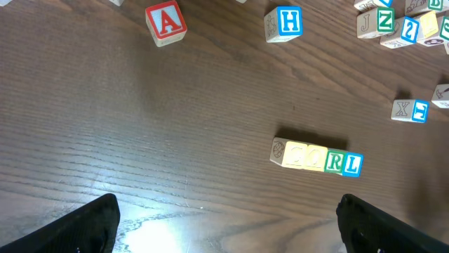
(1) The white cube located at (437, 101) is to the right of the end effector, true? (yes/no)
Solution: Yes
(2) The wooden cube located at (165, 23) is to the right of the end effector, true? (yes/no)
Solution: No
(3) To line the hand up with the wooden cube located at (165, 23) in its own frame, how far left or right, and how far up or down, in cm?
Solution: Move the gripper 5.4 cm left and 6.6 cm up.
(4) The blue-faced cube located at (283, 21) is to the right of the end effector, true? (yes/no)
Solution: Yes
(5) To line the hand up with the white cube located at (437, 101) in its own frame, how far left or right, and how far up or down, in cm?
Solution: The in-plane displacement from the gripper axis to the white cube located at (437, 101) amounts to 34.1 cm right and 5.1 cm down.
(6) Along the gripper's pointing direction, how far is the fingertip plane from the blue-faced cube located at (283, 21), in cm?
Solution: I'd say 19.4 cm.
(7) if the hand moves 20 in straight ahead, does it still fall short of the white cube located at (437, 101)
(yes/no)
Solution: No
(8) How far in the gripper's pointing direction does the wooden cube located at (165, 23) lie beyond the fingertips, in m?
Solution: 0.154 m along the approach axis.
